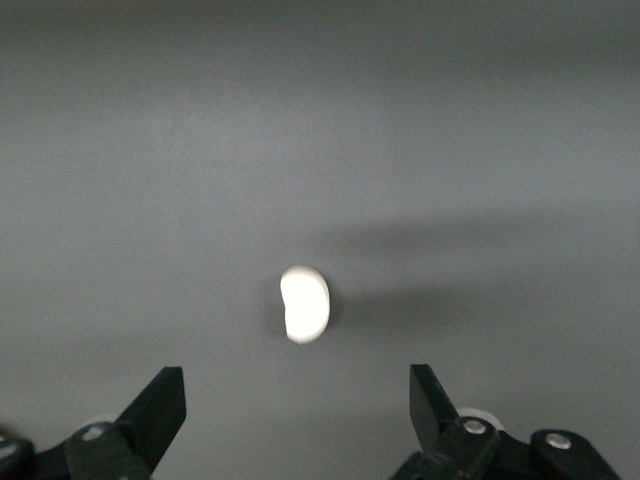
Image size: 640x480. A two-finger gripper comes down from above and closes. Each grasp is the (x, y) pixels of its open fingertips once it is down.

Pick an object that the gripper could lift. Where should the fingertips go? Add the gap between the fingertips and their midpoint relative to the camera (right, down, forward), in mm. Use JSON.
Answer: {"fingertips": [[276, 304], [339, 295]], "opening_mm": 62, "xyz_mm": [-15, 54, 376]}

